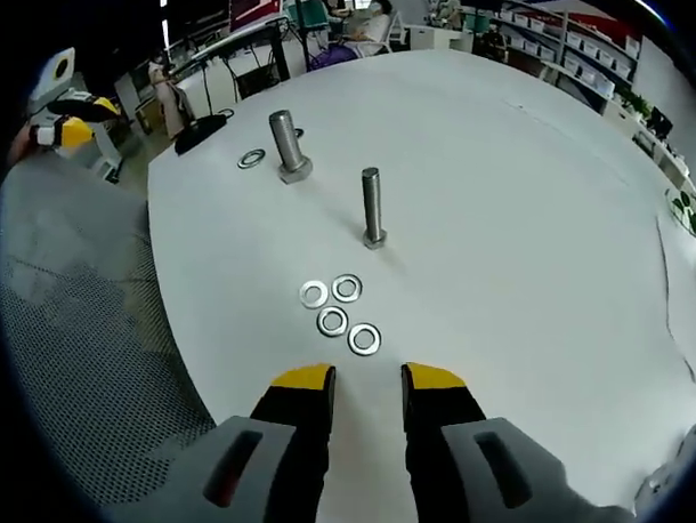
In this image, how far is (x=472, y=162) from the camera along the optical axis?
206 millimetres

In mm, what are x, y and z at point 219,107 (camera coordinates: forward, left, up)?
(1545, 1118, 1310)

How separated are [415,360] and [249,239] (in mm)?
153

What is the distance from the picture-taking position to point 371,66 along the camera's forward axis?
45.5 cm

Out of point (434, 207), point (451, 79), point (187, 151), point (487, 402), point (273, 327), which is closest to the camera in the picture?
point (487, 402)

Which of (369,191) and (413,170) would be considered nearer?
(369,191)

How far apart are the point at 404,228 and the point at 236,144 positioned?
10.81 inches

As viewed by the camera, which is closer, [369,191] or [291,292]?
[369,191]

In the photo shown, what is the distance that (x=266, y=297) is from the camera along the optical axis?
15.6cm

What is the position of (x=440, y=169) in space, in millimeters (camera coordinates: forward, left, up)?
(203, -87, 87)

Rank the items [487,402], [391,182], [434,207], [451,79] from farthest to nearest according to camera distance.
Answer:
1. [451,79]
2. [391,182]
3. [434,207]
4. [487,402]

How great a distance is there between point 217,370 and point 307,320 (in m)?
0.073

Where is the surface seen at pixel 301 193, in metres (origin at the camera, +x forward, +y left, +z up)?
(0.206, 0.041, 0.060)

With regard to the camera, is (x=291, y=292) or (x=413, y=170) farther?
(x=413, y=170)

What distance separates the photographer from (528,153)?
0.698 ft

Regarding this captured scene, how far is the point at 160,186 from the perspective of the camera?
0.280 meters

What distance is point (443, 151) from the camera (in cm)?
21.9

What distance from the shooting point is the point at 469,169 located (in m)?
0.201

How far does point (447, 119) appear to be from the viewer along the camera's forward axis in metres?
0.260

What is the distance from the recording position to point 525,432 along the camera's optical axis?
85mm

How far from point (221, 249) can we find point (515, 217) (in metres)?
0.249

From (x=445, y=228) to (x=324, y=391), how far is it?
13.8 cm

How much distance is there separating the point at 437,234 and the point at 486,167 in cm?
11.2
